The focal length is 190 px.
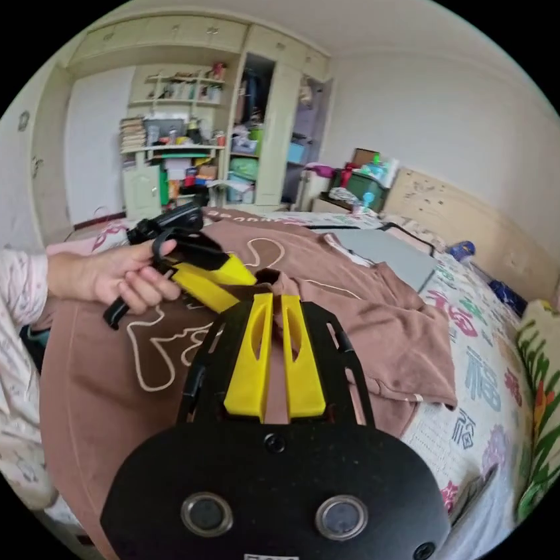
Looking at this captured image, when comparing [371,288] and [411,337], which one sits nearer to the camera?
[411,337]

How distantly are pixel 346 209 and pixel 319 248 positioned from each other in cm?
181.6

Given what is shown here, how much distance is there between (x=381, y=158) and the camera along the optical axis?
2.29 m

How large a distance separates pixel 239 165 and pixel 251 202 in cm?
72.3

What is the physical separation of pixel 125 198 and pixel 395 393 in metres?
3.47

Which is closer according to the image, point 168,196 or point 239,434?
point 239,434

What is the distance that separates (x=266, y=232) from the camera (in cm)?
74.8

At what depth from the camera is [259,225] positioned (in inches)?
32.54

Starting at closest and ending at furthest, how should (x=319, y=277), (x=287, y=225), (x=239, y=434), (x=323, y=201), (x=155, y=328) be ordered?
(x=239, y=434), (x=155, y=328), (x=319, y=277), (x=287, y=225), (x=323, y=201)

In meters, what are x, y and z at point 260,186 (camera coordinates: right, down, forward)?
(-0.344, -1.699, 3.173)

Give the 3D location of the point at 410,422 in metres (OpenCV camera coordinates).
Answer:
(0.216, 0.224, 0.203)

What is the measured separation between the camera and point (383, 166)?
85.44 inches

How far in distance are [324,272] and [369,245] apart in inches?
23.64

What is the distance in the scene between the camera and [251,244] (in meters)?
0.63

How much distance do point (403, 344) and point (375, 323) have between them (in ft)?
0.25

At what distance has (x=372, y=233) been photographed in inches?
50.51

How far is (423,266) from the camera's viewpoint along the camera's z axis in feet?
3.01

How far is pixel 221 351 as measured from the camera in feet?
0.25

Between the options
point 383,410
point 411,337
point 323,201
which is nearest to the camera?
point 383,410

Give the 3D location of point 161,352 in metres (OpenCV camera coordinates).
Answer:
(-0.183, 0.108, 0.239)

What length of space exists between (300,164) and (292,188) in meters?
0.54

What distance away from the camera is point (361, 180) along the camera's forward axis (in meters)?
2.22

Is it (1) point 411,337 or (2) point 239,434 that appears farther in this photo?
(1) point 411,337
